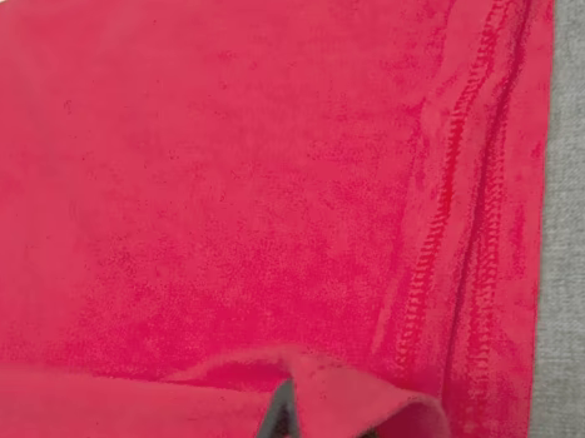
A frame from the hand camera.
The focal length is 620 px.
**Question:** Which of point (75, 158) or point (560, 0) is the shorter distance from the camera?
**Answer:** point (560, 0)

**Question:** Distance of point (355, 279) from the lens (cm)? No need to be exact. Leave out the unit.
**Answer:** 18

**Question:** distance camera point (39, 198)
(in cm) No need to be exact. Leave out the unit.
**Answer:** 27

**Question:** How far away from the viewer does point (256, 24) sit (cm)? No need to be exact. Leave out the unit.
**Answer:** 25

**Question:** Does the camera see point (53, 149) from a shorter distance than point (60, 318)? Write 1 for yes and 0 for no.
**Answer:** 0

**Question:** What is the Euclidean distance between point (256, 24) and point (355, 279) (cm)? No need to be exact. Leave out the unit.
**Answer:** 12

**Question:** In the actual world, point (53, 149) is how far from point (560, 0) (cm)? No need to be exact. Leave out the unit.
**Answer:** 21

